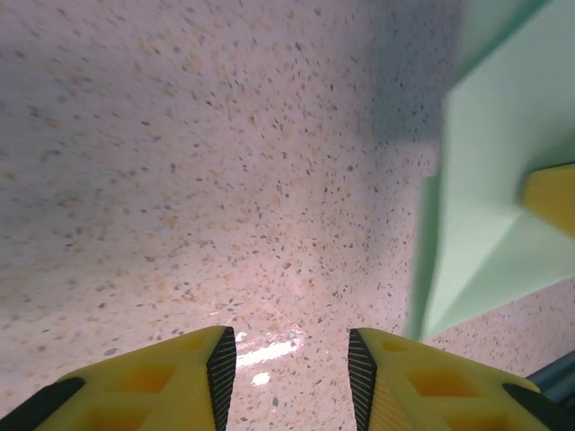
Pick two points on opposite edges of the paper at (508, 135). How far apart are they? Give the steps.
True size ≈ 12.1 cm
Edges: (490, 309), (520, 27)
Size in pixels = √((520 − 490)² + (309 − 27)²) = 284 px
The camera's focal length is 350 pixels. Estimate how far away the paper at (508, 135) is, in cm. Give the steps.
Distance from the camera = focal length × true size / size in pixels = 350 × 12.1 / 284 = 14.9 cm
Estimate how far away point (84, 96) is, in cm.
14.0
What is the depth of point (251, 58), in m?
0.177
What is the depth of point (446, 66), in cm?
25.9
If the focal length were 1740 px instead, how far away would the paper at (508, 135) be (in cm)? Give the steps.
Distance from the camera = focal length × true size / size in pixels = 1740 × 12.1 / 284 = 74.1 cm
